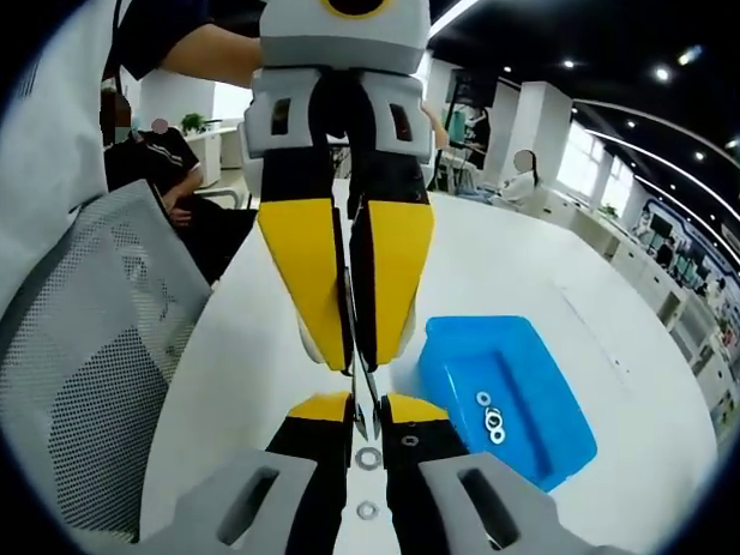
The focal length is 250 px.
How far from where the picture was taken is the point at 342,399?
9.3cm

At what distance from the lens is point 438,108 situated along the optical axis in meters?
3.361

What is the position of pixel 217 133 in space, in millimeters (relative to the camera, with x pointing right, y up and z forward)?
(-1987, 1884, 2477)

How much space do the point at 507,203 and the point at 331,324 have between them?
2.289m

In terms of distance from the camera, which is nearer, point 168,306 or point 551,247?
point 168,306

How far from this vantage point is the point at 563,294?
1.292 ft

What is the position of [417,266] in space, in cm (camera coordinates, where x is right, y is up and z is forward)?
(1.4, 0.3, 7.1)

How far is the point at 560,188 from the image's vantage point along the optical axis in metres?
3.333

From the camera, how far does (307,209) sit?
6.7 centimetres

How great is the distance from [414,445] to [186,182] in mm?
1005

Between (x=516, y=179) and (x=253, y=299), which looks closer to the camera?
(x=253, y=299)

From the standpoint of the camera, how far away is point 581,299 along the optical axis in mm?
391

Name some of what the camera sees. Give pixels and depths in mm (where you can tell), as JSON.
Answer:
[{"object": "tweezers", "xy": [371, 384]}, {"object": "container", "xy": [524, 360], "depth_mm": 216}]

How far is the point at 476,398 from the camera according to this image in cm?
20.0

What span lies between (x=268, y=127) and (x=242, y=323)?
0.213m

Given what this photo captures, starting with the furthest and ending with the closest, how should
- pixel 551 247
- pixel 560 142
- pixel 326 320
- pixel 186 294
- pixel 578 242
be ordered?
pixel 560 142, pixel 578 242, pixel 551 247, pixel 186 294, pixel 326 320

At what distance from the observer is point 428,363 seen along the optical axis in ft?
0.668

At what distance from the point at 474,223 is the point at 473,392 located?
493mm
